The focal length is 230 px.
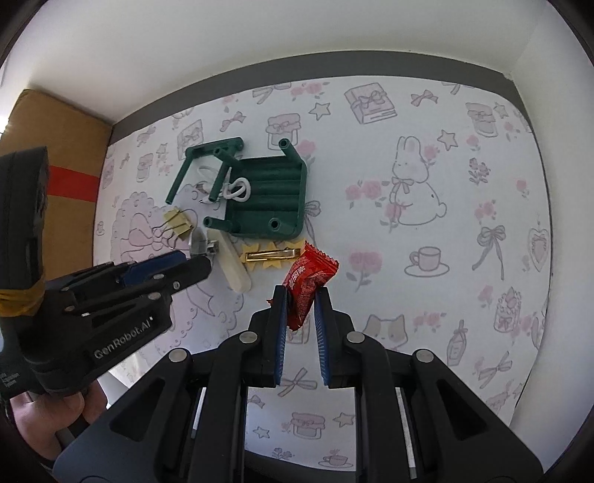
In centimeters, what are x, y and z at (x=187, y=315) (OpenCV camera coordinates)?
(-10.1, 6.6, 18.6)

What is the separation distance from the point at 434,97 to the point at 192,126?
250mm

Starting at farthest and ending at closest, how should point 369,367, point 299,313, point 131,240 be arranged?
point 131,240
point 299,313
point 369,367

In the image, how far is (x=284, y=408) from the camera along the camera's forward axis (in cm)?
15.8

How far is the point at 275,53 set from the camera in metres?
0.19

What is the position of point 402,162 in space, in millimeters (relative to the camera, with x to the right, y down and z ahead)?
(82, -62, 156)

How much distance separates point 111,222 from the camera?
0.762ft

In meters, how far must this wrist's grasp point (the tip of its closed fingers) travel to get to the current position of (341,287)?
0.04

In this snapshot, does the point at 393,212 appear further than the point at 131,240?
No

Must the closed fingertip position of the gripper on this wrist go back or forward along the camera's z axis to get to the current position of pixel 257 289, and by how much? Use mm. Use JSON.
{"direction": "forward", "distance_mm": 43}

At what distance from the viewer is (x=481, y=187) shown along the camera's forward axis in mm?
139

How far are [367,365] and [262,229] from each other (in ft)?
0.44

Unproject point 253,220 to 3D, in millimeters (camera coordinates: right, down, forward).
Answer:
(-35, -18, 178)

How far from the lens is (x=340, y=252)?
0.16 metres

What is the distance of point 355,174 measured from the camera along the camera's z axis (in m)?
0.16

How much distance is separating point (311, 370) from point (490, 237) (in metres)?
0.18

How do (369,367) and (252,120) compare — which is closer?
(369,367)

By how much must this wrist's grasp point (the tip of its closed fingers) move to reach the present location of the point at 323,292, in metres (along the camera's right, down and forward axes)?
(0.012, -0.012, -0.019)

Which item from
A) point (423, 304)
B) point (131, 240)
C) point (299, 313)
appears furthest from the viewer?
point (131, 240)

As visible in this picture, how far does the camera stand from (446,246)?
0.471 feet

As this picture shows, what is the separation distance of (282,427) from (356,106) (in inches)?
11.55

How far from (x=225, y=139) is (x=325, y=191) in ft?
0.35

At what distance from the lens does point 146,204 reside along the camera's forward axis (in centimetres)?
21.4

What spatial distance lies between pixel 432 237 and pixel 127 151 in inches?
14.89

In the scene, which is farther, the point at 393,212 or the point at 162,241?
the point at 162,241

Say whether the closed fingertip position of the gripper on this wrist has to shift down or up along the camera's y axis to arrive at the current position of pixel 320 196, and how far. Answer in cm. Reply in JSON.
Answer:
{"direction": "up", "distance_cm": 7.1}

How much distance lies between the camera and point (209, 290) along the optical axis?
0.599 feet
